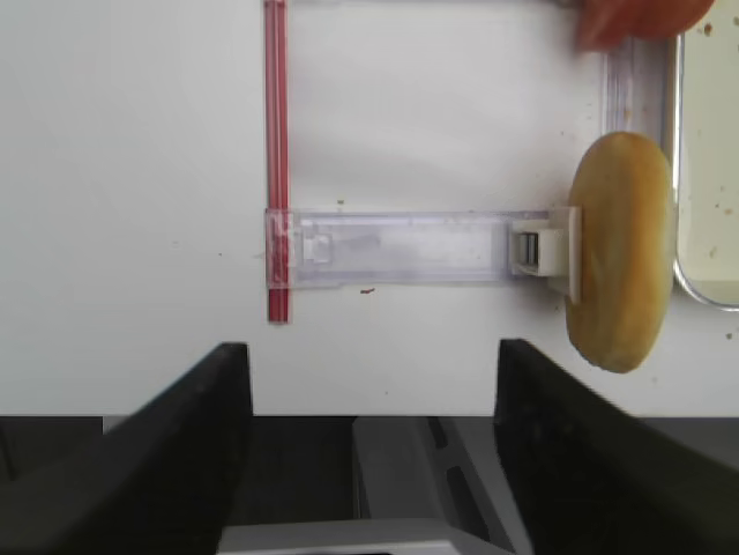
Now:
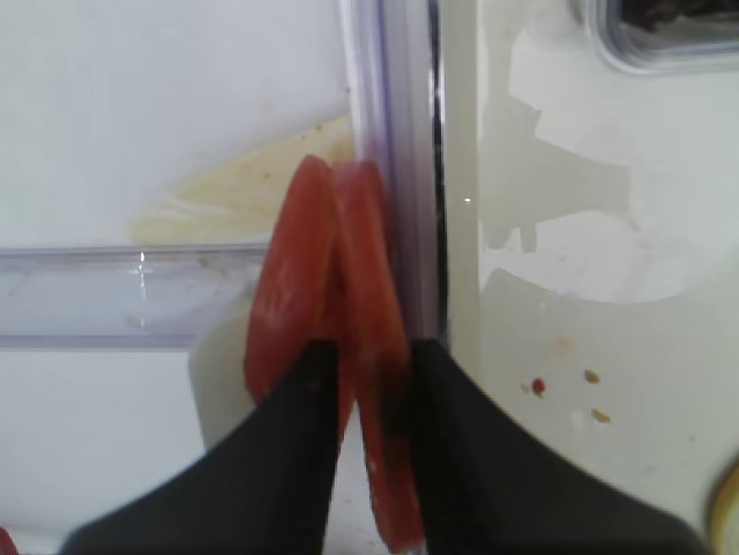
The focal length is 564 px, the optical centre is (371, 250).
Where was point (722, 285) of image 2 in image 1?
out of view
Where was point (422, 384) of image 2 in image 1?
on the gripper
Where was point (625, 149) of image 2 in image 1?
out of view
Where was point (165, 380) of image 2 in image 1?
[461, 32]
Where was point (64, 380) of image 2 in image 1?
[384, 34]
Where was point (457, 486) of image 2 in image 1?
on the gripper
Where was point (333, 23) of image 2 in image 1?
out of view
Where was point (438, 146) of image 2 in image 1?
out of view
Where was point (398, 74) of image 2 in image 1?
out of view
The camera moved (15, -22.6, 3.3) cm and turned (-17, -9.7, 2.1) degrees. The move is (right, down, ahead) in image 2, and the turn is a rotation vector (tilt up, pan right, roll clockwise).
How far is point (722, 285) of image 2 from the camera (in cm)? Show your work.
In image 1: out of view, so can't triangulate
Depth by eye ~ 15.1 cm
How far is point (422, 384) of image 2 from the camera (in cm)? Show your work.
In image 1: it moves with the camera, so can't triangulate
Depth by eye ~ 9.9 cm
